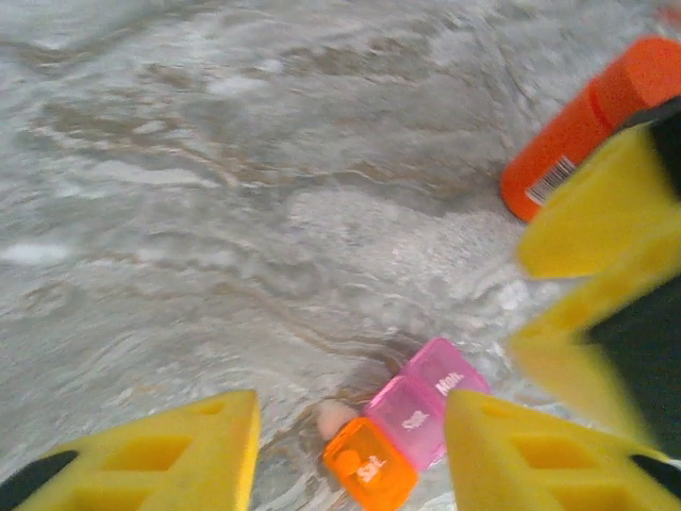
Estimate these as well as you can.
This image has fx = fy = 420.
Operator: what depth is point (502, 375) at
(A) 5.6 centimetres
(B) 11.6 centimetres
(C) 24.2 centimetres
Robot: C
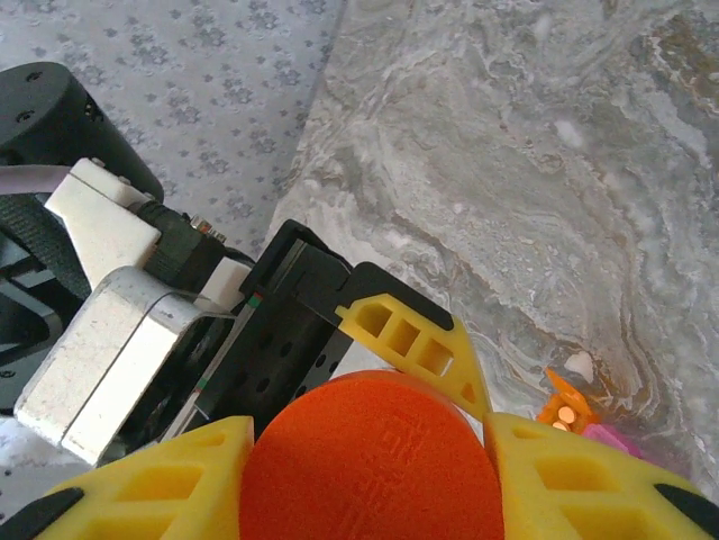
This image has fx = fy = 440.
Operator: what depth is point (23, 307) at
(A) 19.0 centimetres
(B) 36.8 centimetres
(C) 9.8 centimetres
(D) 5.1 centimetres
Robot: A
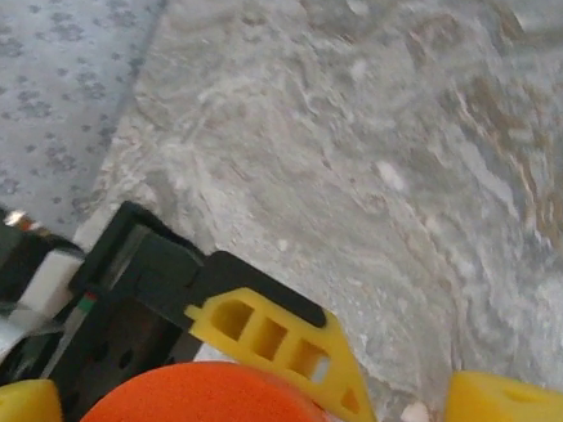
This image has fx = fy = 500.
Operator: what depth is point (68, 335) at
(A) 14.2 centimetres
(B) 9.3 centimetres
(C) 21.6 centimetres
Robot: A
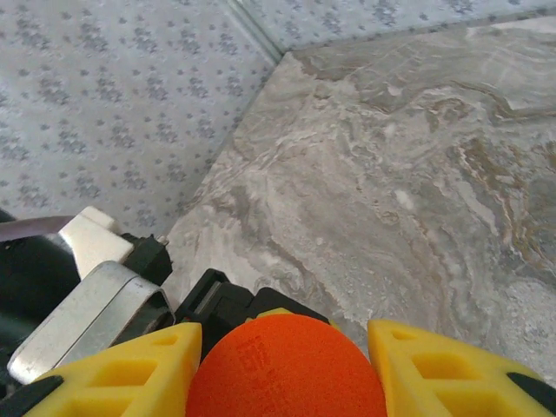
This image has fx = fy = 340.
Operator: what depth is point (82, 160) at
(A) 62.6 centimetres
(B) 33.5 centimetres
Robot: A
